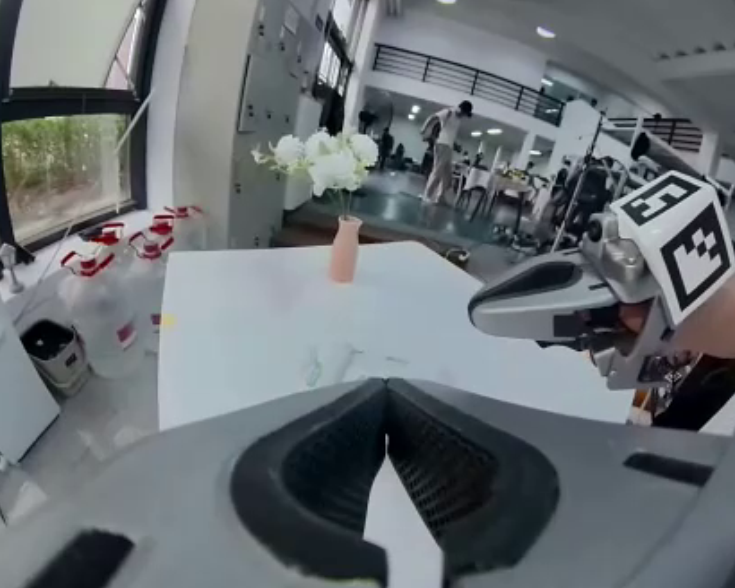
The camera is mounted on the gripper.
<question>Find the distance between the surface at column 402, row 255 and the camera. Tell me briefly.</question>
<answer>Looking through the camera, the surface at column 402, row 255 is about 760 millimeters away.</answer>
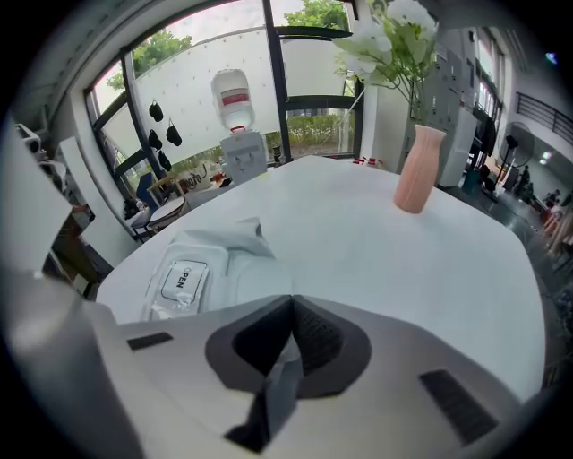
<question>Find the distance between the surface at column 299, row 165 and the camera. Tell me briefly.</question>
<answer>Looking through the camera, the surface at column 299, row 165 is about 383 millimeters away.</answer>
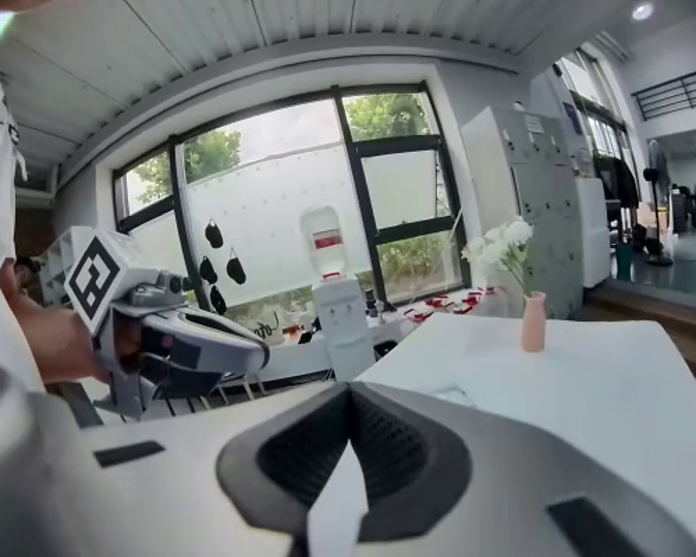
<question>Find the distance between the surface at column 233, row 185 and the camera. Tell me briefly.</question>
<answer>Looking through the camera, the surface at column 233, row 185 is about 1746 millimeters away.</answer>
